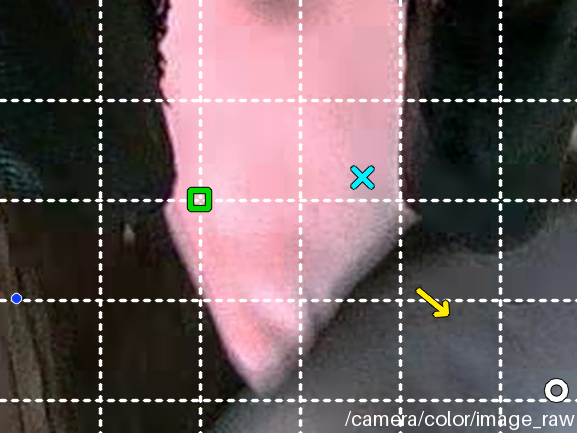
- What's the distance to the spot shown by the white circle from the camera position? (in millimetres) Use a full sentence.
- By my estimate, the spot shown by the white circle is 294 millimetres from the camera.
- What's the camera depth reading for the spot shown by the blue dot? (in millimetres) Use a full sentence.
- Along the camera's viewing axis, the spot shown by the blue dot is 219 millimetres out.
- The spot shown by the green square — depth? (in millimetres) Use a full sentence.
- In camera coordinates, the spot shown by the green square has a depth of 246 millimetres.
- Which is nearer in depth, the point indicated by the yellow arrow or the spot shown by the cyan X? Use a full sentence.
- Between the spot shown by the cyan X and the point indicated by the yellow arrow, the nearer to the camera turns out to be the spot shown by the cyan X.
